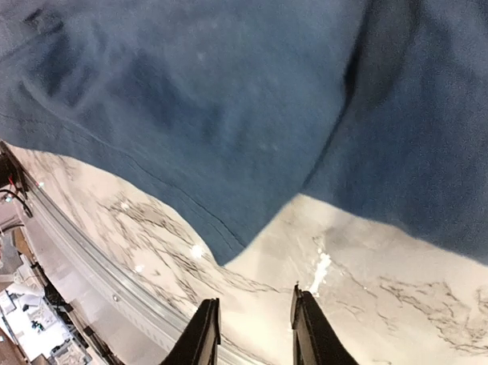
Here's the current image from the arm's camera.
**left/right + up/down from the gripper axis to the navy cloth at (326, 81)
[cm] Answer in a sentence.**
It's 2.4 centimeters right and 7.8 centimeters up.

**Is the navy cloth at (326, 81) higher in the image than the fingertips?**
Yes.

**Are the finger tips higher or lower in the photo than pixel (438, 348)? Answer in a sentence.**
The finger tips are higher in the photo.

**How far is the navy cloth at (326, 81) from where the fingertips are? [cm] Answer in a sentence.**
The navy cloth at (326, 81) is 8.4 centimeters away.

